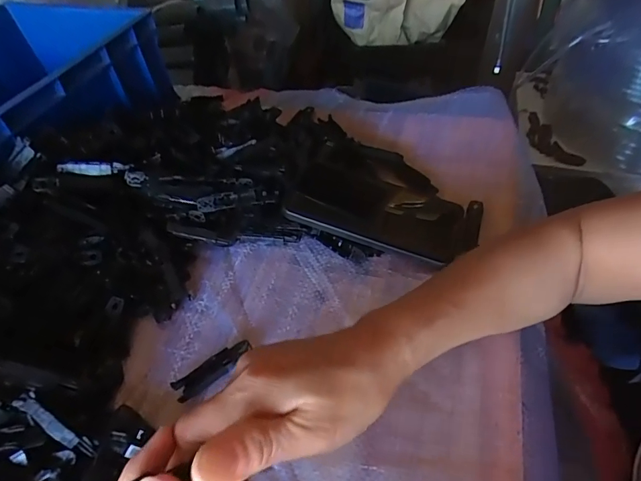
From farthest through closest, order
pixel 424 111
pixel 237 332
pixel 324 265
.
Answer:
pixel 424 111 → pixel 324 265 → pixel 237 332

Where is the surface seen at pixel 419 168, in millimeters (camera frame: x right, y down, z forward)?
(112, -81, 477)

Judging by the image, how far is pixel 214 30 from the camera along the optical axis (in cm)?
87.0

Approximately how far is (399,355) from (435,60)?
117.7 cm

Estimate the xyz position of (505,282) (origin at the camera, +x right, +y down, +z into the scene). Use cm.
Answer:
(12.5, 2.8, 28.1)

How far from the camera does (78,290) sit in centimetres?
38.8

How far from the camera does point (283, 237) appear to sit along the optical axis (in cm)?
42.7

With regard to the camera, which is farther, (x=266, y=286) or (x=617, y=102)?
(x=617, y=102)

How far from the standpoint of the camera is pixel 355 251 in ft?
1.322

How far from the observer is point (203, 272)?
0.419 meters

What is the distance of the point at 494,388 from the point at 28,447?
1.063 feet

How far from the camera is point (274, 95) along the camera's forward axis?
64.5cm

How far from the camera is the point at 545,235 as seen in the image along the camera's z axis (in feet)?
1.007

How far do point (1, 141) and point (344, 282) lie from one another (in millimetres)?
349

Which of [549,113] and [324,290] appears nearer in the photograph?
[324,290]

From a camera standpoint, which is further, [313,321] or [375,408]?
[313,321]

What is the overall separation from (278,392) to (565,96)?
89.3 cm

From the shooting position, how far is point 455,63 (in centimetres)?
120.1

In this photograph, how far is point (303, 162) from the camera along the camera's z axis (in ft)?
1.476

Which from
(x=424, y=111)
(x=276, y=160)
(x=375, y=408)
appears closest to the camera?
(x=375, y=408)

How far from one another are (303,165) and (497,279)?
0.239 m

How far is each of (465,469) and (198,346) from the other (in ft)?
0.743

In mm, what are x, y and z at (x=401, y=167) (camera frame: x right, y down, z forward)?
(90, -80, 468)
